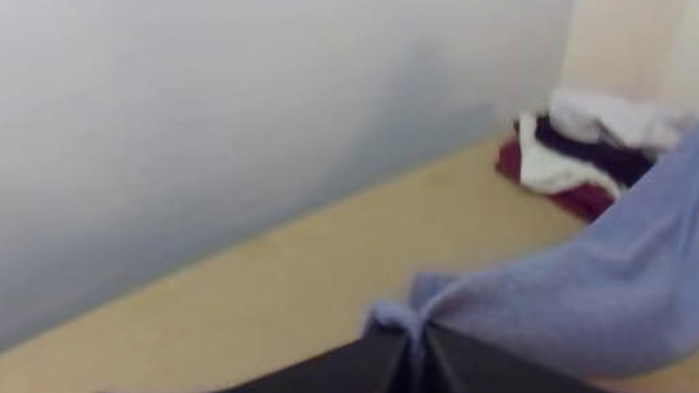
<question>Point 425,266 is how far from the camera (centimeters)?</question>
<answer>60.2 centimeters.</answer>
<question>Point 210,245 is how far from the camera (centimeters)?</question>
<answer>75.4 centimeters.</answer>
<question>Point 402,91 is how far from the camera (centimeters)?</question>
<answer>84.6 centimeters.</answer>
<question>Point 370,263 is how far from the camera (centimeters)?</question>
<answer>60.8 centimeters.</answer>
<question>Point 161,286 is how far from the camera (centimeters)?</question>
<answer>56.6 centimeters.</answer>
